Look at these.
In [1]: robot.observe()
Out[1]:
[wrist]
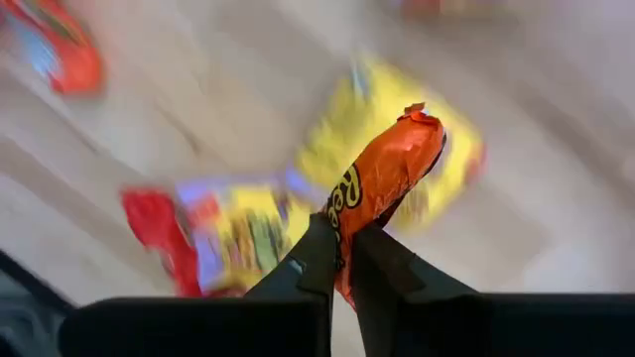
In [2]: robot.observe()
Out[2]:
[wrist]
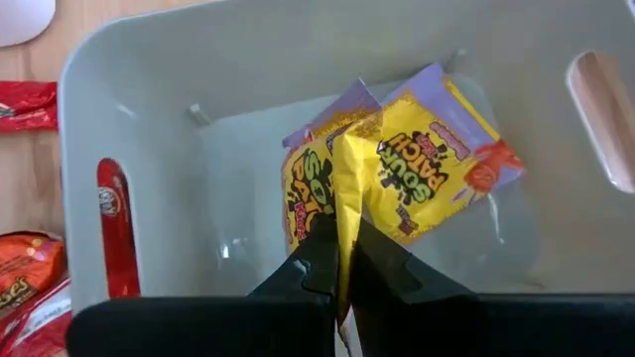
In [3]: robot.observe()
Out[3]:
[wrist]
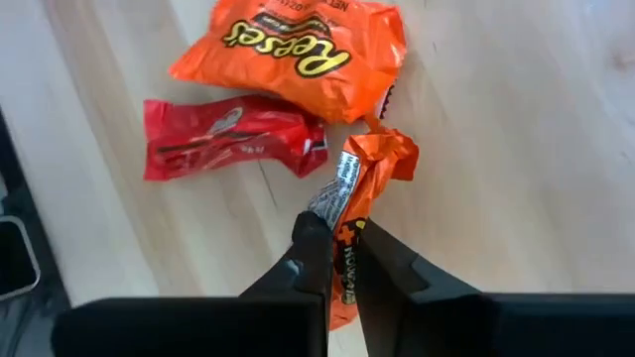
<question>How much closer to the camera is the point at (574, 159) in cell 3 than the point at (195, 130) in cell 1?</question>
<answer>8.4 centimeters</answer>
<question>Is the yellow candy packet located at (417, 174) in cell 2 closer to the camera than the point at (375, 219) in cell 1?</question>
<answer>nope</answer>
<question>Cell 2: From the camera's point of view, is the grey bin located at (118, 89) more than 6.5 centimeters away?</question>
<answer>yep</answer>
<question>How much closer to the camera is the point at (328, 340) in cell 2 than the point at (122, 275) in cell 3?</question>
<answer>13.9 centimeters</answer>
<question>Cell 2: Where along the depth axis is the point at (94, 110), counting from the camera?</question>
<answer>11.1 centimeters</answer>
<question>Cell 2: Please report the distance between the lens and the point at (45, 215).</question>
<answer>17.3 centimeters</answer>
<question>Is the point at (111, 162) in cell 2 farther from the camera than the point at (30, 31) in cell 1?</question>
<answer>nope</answer>
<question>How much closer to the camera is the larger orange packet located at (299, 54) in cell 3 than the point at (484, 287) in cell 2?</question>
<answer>5.1 centimeters</answer>
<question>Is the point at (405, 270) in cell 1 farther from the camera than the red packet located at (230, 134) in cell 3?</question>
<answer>nope</answer>
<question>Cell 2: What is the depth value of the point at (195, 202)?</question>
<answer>17.0 centimeters</answer>
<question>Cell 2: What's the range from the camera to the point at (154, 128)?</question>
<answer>14.4 centimeters</answer>
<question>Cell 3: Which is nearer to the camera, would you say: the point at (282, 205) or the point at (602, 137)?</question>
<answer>the point at (602, 137)</answer>
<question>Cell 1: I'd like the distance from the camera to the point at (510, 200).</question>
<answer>16.9 centimeters</answer>
